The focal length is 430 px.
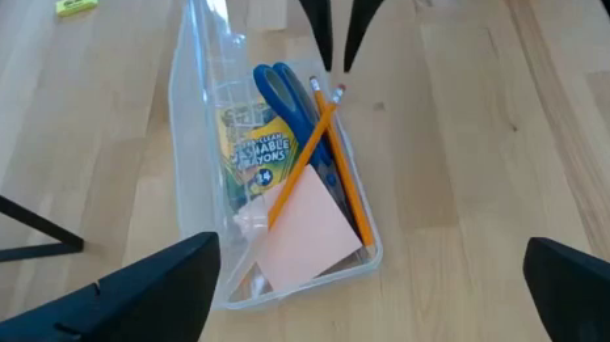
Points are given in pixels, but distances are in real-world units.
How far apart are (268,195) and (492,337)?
199 millimetres

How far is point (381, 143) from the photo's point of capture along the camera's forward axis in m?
0.38

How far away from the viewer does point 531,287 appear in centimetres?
10.0

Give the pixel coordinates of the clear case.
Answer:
[202, 88]

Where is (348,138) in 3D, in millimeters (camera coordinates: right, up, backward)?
(40, 30, -391)

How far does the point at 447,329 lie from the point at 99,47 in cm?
47.6

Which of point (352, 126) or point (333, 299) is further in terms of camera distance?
point (352, 126)

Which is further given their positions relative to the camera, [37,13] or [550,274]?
[37,13]

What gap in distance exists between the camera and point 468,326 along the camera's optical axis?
295 millimetres

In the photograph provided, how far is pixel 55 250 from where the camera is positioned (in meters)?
0.38

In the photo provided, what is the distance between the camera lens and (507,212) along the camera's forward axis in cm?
33.1

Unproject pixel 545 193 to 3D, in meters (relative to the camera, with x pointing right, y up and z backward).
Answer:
(0.197, -0.018, -0.334)

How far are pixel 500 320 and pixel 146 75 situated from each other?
16.46 inches

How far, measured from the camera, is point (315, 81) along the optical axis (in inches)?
16.71

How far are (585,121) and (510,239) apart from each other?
13.7cm

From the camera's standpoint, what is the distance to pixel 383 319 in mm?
308

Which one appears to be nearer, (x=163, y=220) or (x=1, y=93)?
(x=163, y=220)

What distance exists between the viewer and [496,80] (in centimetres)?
39.5
